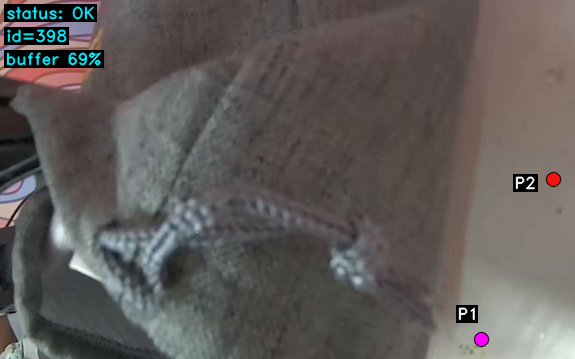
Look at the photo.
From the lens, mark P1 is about 5.7 inches away.
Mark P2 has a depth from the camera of 5.0 inches.
